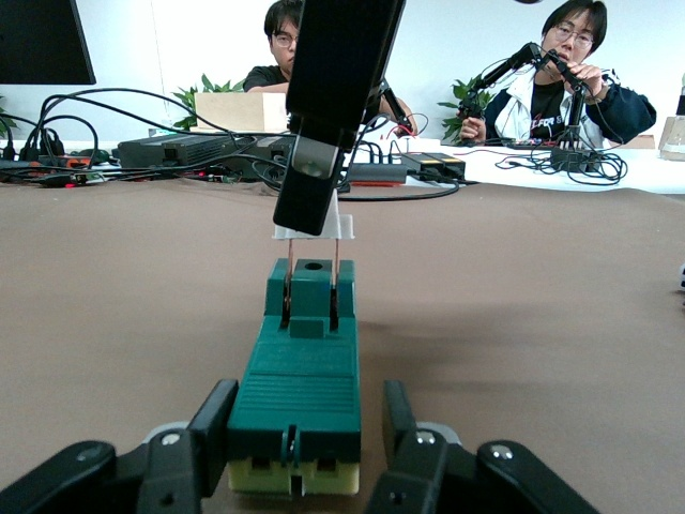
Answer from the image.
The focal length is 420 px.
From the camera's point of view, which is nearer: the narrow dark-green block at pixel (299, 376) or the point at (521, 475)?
the point at (521, 475)
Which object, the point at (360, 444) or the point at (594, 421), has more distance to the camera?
the point at (594, 421)
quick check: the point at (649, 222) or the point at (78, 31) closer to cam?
the point at (649, 222)
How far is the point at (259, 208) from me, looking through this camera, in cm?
approximately 50.4 cm
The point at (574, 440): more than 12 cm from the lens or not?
yes
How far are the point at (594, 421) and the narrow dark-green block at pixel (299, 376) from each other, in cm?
approximately 12.8 cm
